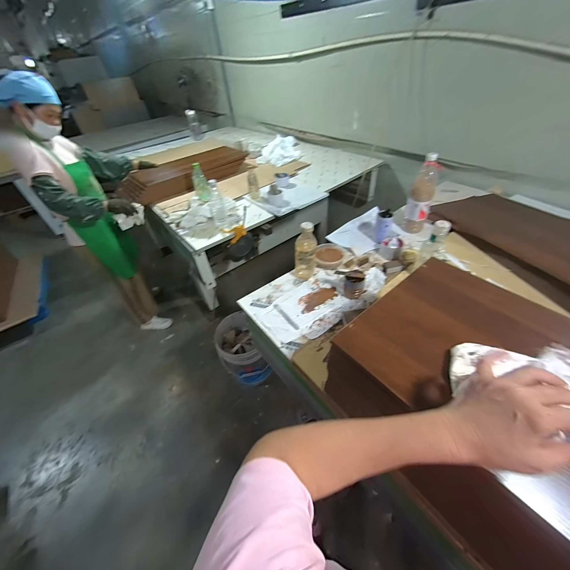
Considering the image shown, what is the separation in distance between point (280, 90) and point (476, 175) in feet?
5.638

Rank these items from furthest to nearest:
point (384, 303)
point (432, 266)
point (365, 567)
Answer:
point (365, 567) → point (432, 266) → point (384, 303)

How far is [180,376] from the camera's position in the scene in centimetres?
154.7

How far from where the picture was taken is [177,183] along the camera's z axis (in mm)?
1548

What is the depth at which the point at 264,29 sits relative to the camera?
6.114 ft

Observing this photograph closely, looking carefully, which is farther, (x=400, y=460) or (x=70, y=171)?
(x=70, y=171)

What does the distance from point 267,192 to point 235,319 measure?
0.784m

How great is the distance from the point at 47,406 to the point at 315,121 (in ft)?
8.877

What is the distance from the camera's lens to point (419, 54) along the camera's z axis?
48.64 inches

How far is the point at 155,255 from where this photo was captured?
8.217 ft

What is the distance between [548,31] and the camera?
3.206 feet

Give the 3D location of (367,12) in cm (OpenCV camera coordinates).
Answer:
(44.7, -146.8, 137.1)

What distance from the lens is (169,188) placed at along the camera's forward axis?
1.535 m

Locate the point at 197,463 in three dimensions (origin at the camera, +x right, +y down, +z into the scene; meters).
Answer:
(-0.455, 0.924, 1.315)

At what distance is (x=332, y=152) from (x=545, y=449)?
1.998 metres

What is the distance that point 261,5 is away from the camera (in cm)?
175.6

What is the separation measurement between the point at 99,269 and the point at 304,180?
182.4 cm

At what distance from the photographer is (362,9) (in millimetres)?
1384

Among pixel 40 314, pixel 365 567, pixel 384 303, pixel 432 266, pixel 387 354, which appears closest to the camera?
pixel 387 354

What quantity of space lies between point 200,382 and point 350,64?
2.151 meters

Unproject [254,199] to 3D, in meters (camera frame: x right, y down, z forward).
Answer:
(-0.171, -0.483, 1.444)

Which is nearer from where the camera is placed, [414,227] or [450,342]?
[450,342]
